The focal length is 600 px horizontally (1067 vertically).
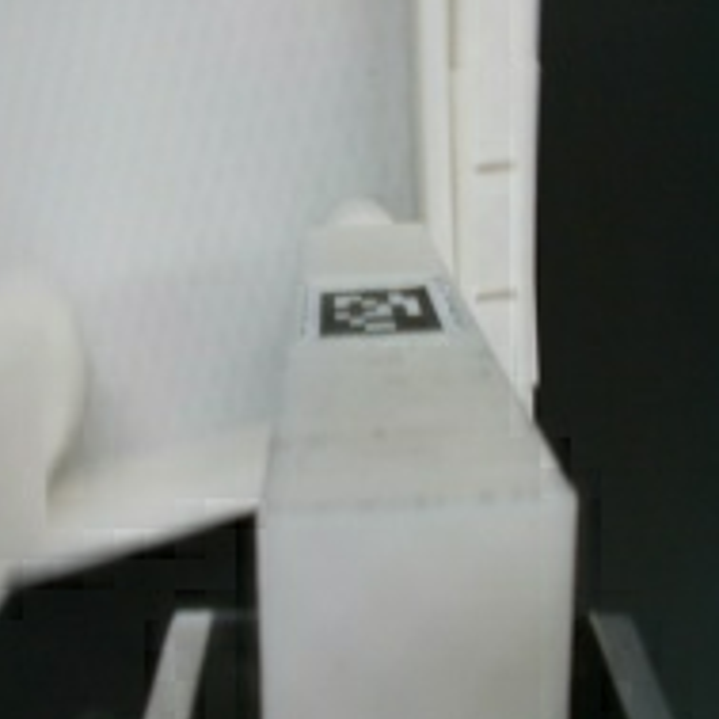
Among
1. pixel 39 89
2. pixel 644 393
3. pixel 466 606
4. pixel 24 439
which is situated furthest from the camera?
pixel 644 393

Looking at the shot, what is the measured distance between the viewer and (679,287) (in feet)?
0.641

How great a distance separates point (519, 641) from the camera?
0.204ft

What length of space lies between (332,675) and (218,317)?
0.137 m

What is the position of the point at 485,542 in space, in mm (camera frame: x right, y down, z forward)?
(13, 10, 61)

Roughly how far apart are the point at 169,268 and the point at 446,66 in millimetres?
91

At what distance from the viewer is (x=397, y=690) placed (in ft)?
0.203

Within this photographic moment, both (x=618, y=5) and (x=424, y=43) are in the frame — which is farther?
(x=618, y=5)

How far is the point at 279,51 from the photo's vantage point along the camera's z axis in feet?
0.590

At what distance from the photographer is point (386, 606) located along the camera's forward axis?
0.199 ft

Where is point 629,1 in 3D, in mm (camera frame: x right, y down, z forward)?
(82, -61, 182)

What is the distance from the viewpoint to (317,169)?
0.607 ft

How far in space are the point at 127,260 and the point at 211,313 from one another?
2.7 centimetres

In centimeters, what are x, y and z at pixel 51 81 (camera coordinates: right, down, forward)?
(-9.1, -4.6, 17.7)

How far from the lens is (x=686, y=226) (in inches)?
7.59

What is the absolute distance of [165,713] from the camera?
0.074 m

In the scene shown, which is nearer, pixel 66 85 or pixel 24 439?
pixel 24 439

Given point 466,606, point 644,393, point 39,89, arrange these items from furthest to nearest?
point 644,393
point 39,89
point 466,606

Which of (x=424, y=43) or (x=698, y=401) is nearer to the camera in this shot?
(x=424, y=43)

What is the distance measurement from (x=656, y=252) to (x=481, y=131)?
2.91 inches

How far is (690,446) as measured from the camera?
20.3 cm

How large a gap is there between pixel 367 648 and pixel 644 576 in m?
0.179
